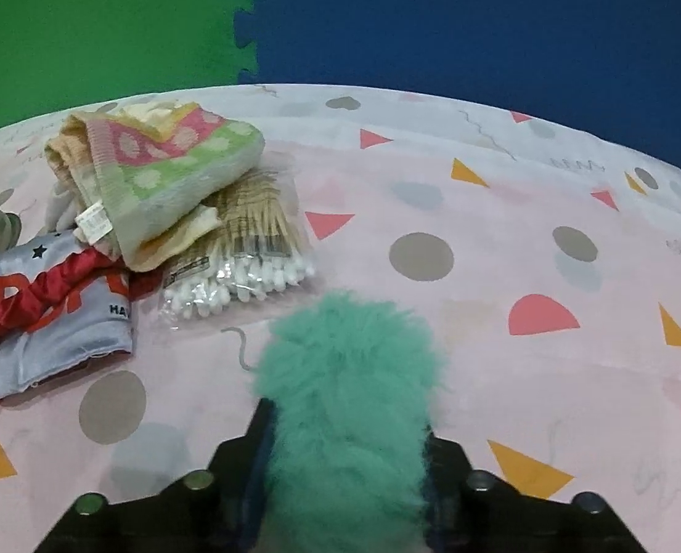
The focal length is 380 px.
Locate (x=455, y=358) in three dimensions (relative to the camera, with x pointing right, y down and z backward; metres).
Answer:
(0.045, 0.032, -0.141)

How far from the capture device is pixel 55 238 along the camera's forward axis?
0.495 feet

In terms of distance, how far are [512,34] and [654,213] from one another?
211 mm

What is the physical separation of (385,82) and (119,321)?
333mm

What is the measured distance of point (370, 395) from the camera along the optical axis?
10.2cm

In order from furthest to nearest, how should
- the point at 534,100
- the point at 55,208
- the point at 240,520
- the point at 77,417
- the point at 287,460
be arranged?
the point at 534,100, the point at 55,208, the point at 77,417, the point at 287,460, the point at 240,520

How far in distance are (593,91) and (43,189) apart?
1.732 ft

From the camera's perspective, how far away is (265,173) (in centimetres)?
22.0

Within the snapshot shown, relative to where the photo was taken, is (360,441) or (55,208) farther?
(55,208)

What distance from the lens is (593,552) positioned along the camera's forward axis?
46 millimetres

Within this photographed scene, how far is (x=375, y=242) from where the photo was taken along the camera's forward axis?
0.187m

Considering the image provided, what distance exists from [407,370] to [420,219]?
11.2cm

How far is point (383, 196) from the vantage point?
217mm

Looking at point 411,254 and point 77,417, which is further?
point 411,254

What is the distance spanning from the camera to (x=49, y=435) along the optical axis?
0.108 metres

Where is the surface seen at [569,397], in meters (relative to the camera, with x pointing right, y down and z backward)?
(0.093, 0.047, -0.127)

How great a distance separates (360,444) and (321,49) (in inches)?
14.67

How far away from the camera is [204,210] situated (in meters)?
0.168

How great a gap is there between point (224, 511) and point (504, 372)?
0.375 feet

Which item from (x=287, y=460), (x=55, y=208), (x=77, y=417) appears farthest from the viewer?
(x=55, y=208)

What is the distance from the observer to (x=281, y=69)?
0.362 m

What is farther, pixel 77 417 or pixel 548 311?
pixel 548 311

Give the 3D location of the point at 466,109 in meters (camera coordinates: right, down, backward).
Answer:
(0.118, -0.160, -0.321)
